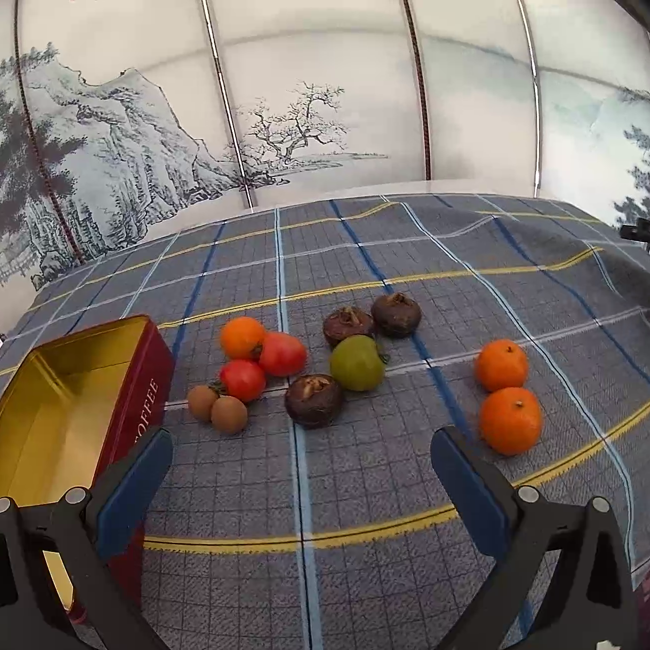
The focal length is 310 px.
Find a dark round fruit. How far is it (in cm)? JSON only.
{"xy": [348, 321], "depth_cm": 23.0}
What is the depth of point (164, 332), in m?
0.300
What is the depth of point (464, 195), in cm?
51.2
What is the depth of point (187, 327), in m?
0.299
